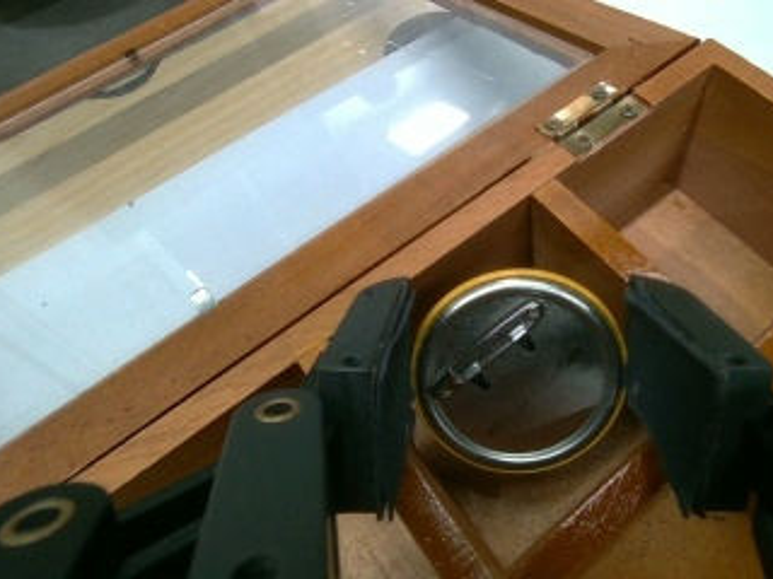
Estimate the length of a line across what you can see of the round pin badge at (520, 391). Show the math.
Physical size ≈ 3.8 cm
Edge pixels: (520, 268), (520, 474)
Size in the image = 474 − 268 = 206 px
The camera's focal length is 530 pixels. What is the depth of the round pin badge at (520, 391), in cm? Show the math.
Distance from the camera = focal length × physical size ÷ size in the image = 530 × 3.8 ÷ 206 = 9.8 cm
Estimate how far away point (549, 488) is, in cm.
13.7
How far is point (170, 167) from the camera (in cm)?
20.1
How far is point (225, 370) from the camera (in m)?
0.11
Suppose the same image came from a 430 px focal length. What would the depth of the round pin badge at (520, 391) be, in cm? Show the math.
Distance from the camera = focal length × physical size ÷ size in the image = 430 × 3.8 ÷ 206 = 7.9 cm
